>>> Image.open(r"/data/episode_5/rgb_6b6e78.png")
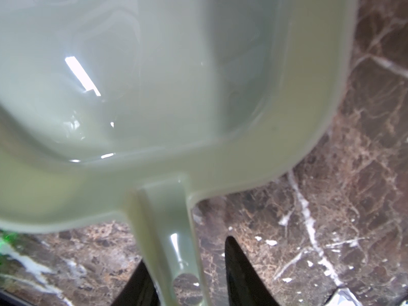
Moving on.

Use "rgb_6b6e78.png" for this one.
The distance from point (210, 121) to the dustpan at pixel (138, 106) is 30 mm.
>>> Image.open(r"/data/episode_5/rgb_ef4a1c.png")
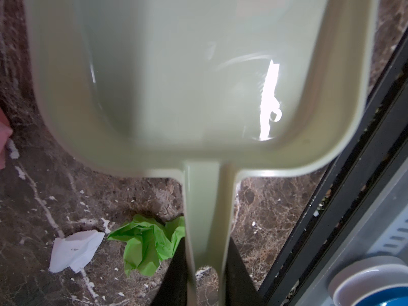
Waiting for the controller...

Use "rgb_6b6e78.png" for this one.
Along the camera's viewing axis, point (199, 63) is 63 mm out.
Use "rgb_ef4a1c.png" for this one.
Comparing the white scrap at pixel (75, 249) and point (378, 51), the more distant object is the white scrap at pixel (75, 249).
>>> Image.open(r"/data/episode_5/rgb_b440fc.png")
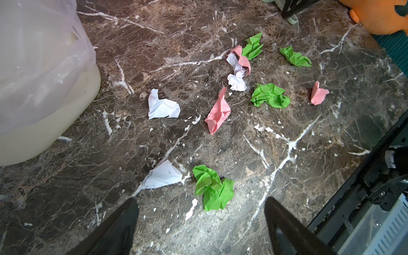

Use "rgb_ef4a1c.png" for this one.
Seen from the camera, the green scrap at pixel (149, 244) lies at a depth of 147 mm.
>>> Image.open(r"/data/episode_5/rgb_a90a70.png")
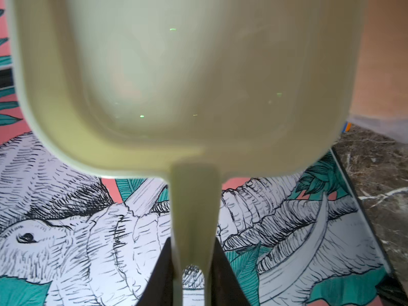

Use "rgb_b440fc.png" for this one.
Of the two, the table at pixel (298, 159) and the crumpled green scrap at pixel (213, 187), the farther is the table.
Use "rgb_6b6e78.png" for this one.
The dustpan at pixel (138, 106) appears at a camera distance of 66 mm.
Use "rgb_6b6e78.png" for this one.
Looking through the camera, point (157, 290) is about 76 mm away.
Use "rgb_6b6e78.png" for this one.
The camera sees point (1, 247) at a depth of 85 mm.
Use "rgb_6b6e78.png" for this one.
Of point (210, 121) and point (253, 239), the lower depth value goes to point (210, 121).
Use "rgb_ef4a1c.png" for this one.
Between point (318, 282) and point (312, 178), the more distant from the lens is point (318, 282).
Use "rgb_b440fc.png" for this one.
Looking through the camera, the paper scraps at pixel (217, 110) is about 257 mm away.
